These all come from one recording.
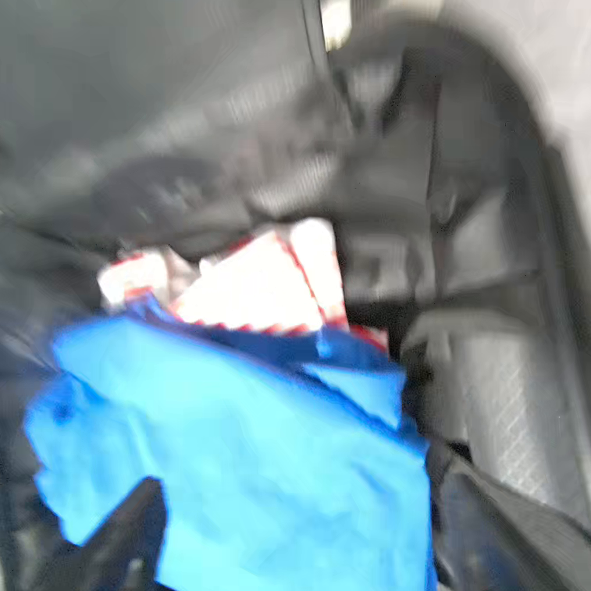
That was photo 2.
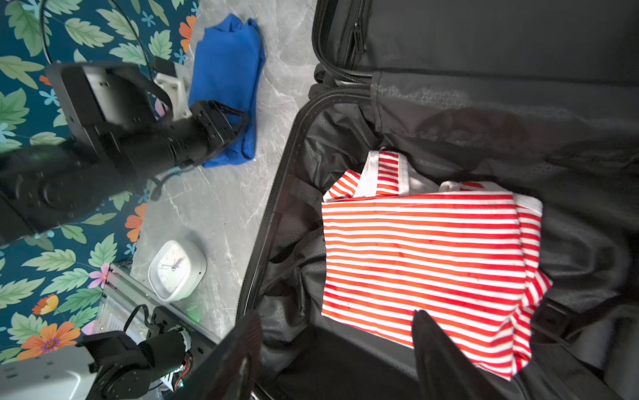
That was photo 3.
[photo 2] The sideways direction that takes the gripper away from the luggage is right.
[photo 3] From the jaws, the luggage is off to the right as seen in the photo.
